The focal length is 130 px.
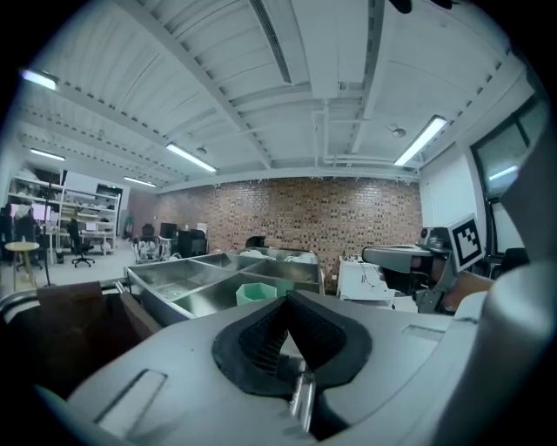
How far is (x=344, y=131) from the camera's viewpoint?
1.727m

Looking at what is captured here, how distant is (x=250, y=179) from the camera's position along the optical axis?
9.665 feet

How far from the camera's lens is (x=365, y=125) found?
1361 millimetres

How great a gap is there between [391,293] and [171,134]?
4871mm

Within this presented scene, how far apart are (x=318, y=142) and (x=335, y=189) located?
970 mm

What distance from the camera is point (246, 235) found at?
285.6 cm

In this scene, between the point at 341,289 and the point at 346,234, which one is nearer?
the point at 341,289

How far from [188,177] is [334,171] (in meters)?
4.271

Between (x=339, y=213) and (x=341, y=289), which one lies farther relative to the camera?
(x=339, y=213)

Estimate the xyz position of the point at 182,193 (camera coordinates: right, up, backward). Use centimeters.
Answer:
(-308.8, 95.5, -353.7)

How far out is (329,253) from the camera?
7.968 feet

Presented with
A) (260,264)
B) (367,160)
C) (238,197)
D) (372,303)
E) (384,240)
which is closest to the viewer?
(260,264)

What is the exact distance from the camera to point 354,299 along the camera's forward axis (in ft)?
6.124

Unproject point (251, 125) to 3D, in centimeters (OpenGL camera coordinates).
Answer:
(-45.2, 159.1, -179.2)

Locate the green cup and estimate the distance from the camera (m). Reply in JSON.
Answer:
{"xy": [258, 294], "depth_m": 0.224}

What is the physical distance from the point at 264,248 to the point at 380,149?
9.029ft

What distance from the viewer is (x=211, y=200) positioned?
319.1cm

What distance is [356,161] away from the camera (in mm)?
2036
